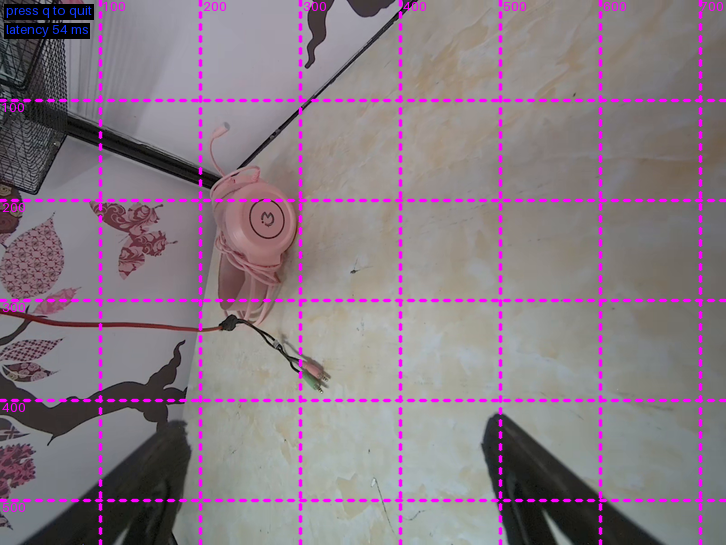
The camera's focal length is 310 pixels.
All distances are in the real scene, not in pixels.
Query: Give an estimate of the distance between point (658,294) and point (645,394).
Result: The Euclidean distance from point (658,294) to point (645,394) measures 4.6 centimetres.
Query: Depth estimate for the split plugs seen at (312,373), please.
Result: In this image, the depth of the split plugs seen at (312,373) is roughly 35.1 centimetres.
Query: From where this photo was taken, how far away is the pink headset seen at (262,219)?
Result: From where the picture was taken, the pink headset seen at (262,219) is about 40.1 centimetres away.
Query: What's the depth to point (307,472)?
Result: Point (307,472) has a depth from the camera of 32.6 centimetres.
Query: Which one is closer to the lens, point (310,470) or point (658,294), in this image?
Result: Looking at point (310,470) and point (658,294), what sits nearer the lens is point (658,294).
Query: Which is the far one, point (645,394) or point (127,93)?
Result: Between point (645,394) and point (127,93), the object deeper in the scene is point (127,93).
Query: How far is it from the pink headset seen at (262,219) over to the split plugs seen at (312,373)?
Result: The 3D distance between the pink headset seen at (262,219) and the split plugs seen at (312,373) comes to 19.9 centimetres.
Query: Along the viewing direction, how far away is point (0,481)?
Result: The estimated depth of point (0,481) from the camera is 50.1 centimetres.
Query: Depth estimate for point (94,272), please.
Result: From the viewpoint of this photo, point (94,272) is 61.7 centimetres away.
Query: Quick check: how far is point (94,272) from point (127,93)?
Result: The estimated distance from point (127,93) to point (94,272) is 36.0 centimetres.
